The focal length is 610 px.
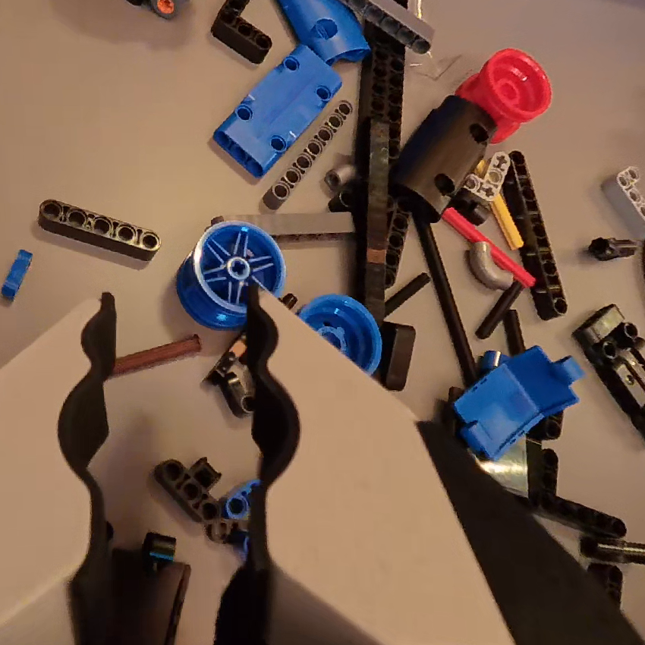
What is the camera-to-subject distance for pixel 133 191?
20.1 centimetres

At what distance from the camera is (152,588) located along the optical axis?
0.541 feet

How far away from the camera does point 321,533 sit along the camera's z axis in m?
0.08

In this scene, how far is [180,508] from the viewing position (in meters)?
0.18

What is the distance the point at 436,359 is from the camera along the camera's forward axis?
24.2 cm

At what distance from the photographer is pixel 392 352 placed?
21.7 centimetres

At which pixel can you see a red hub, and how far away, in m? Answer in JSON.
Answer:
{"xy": [514, 89], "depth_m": 0.283}
